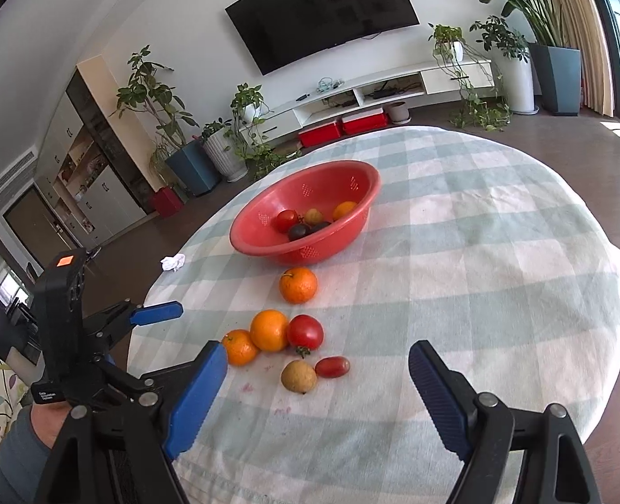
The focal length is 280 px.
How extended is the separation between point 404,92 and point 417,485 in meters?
2.454

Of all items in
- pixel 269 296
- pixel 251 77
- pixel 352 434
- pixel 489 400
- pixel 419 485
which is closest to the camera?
pixel 489 400

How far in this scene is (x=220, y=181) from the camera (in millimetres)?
3049

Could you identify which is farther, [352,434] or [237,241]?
[237,241]

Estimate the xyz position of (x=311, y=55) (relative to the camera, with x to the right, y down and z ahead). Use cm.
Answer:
(-0.2, -187.4, 211.8)

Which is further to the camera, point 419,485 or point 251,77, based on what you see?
point 251,77

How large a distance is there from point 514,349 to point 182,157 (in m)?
3.133

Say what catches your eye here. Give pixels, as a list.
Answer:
- orange square sticker (65,260)

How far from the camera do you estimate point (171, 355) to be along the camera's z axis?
299mm

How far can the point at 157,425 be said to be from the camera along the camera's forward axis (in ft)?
0.194

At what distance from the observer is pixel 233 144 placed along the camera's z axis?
8.779 feet

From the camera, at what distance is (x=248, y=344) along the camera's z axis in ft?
0.770

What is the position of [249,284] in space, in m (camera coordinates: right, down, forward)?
(-0.077, 0.041, 0.340)

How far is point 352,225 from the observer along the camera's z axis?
0.909 ft

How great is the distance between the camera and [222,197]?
2606 mm

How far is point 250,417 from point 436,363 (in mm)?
178

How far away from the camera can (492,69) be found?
4.825ft

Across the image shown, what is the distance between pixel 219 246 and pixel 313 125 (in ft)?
7.708
